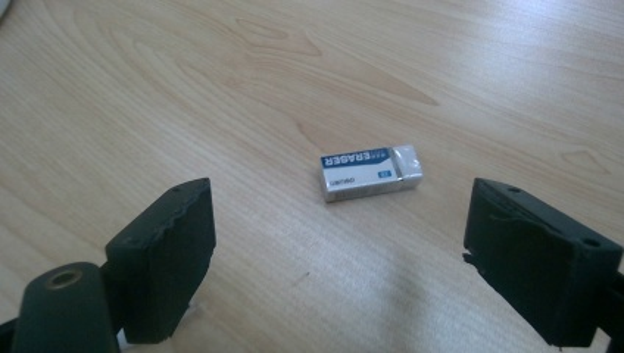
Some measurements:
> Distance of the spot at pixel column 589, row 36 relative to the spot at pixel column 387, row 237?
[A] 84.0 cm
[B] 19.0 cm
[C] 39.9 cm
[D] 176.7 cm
B
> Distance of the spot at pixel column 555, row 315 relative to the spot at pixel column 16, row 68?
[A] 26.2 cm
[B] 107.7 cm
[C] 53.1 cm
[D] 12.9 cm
A
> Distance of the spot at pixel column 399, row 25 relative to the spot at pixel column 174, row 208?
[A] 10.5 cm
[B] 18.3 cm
B
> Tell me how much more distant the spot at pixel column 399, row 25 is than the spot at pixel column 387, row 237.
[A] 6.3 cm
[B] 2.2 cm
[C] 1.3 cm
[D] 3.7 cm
A
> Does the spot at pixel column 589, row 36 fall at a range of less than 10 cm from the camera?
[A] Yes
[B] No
B
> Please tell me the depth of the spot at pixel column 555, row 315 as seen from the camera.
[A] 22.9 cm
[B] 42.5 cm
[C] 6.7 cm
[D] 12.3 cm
C
